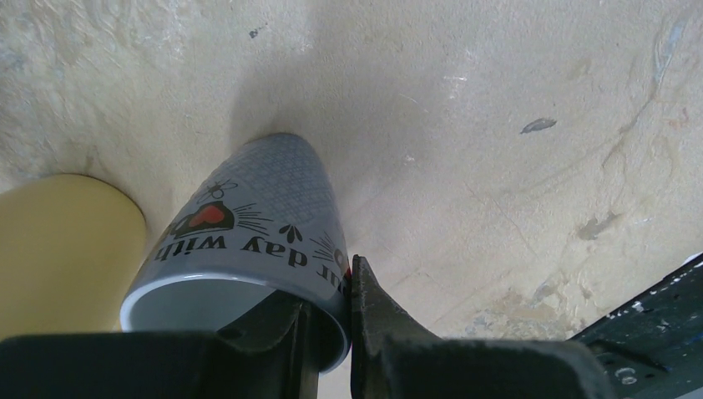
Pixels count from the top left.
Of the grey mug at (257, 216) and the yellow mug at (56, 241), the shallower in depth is the grey mug.
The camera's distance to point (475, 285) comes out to 0.226 meters.
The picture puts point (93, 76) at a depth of 0.152 meters.
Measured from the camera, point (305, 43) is 0.140 meters away.
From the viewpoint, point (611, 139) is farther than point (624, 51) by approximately 0.023 meters.
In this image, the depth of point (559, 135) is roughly 0.159 meters.
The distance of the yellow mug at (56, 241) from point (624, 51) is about 0.237 meters.
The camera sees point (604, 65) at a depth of 0.140 meters.
